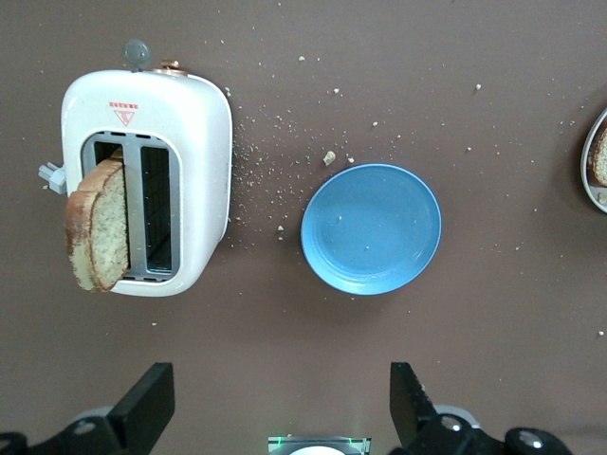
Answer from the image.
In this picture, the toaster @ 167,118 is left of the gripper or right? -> Left, as far as I can tell.
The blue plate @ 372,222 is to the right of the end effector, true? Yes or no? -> Yes.
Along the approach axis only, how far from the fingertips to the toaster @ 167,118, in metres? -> Something like 0.169 m.
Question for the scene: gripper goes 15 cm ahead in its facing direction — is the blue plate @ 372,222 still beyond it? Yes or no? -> Yes.
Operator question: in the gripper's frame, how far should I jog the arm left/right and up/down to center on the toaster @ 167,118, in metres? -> It's 0.112 m to the left and 0.148 m up.
